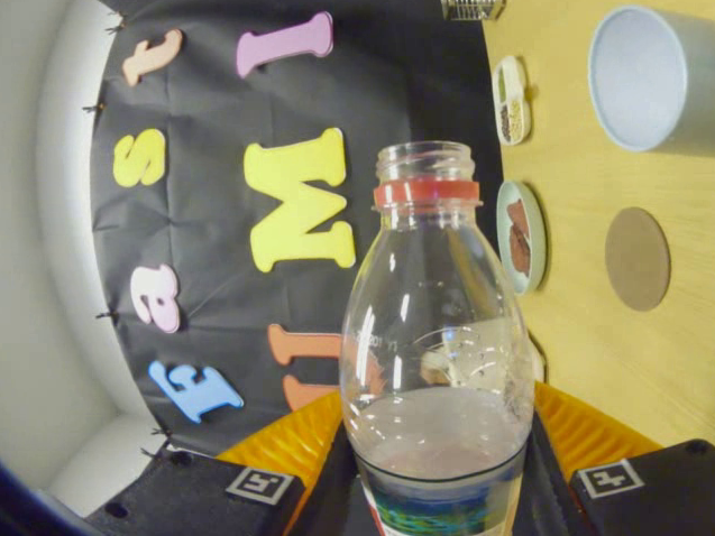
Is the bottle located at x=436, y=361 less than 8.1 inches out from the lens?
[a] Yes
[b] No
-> [a]
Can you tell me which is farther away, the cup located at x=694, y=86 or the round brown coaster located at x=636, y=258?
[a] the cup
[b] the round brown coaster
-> [b]
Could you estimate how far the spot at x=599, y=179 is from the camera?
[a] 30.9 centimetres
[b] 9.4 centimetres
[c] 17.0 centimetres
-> [a]
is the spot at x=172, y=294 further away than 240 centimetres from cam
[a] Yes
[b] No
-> [b]
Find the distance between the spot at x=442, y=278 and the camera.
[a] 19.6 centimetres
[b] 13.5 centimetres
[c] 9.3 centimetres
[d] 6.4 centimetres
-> [c]
